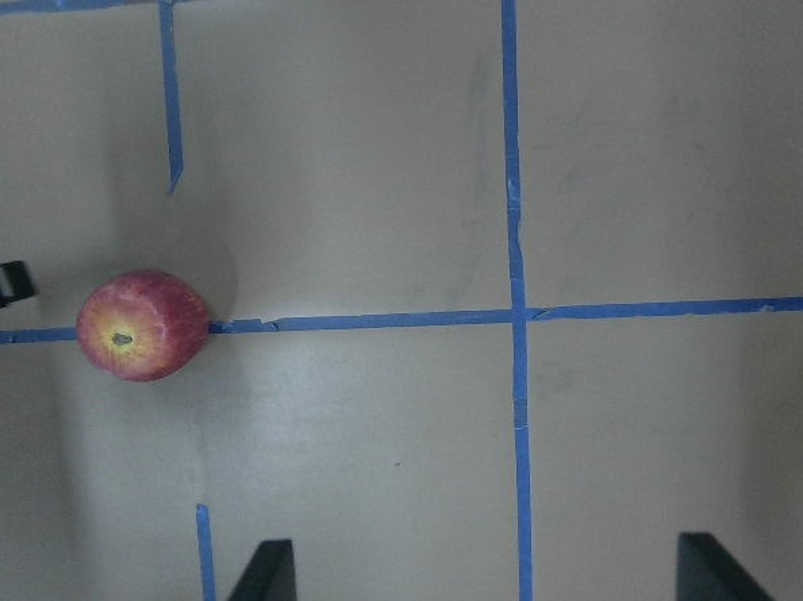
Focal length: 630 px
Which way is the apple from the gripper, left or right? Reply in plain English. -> To grasp the apple, the jaws have to slide left.
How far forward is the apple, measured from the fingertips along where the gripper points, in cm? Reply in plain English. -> Ignoring sideways offset, the apple is ahead of the fingertips along the approach axis by 25.6 cm.
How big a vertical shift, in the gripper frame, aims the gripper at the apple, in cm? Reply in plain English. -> In the tool frame, the up-or-down offset from the tool line to the apple is 3.0 cm up.
